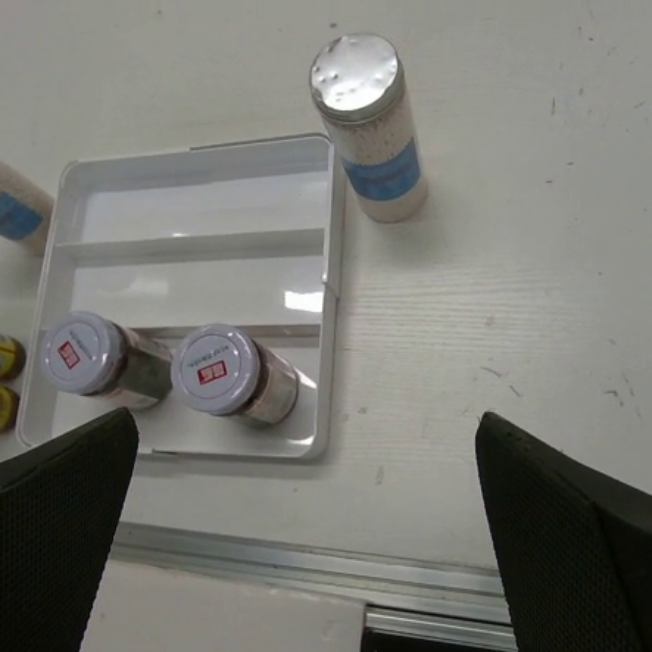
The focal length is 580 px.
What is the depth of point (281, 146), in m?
0.493
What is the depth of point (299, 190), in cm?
51.0
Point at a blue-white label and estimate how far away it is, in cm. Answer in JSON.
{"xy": [389, 180], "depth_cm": 42.3}
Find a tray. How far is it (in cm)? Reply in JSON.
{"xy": [178, 242], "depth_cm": 51.3}
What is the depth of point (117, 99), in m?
0.605
